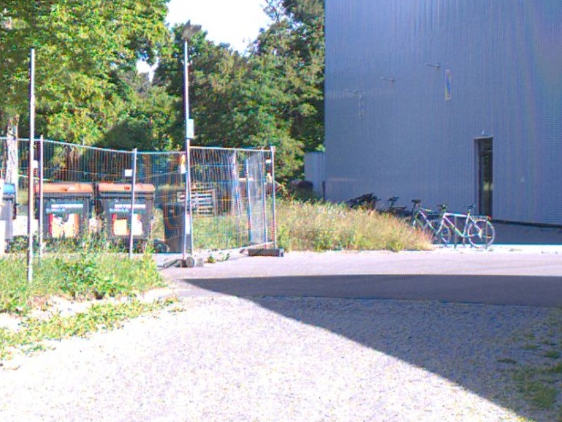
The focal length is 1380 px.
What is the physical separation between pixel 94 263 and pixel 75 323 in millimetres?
2811

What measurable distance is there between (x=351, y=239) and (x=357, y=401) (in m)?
21.7

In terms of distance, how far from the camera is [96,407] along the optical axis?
30.1 ft

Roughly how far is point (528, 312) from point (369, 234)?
50.6ft

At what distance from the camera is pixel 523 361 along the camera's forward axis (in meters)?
12.2

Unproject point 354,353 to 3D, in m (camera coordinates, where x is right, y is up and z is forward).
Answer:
(0.63, -1.18, 12.17)

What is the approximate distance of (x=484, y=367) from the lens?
11656 millimetres

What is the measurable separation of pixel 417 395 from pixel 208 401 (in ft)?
5.08

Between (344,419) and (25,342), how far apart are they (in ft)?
16.2

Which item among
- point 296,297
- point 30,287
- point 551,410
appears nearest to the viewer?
point 551,410

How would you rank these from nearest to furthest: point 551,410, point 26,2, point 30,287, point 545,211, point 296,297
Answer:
point 551,410 < point 30,287 < point 296,297 < point 26,2 < point 545,211

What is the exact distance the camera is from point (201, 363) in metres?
11.4

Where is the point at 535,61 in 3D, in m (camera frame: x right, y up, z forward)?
(8.27, 4.66, 46.22)

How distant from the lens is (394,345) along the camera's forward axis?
12.9 meters

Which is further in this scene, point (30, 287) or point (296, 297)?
point (296, 297)

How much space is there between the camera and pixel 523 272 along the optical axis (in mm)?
22907

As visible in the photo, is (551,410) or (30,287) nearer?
(551,410)

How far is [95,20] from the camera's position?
2630 cm

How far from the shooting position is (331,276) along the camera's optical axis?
70.4 feet

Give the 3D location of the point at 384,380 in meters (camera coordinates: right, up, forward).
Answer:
(0.76, -1.21, 10.50)

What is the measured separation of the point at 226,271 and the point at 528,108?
85.3 ft

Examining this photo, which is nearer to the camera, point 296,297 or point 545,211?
point 296,297

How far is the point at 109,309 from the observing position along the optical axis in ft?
52.0
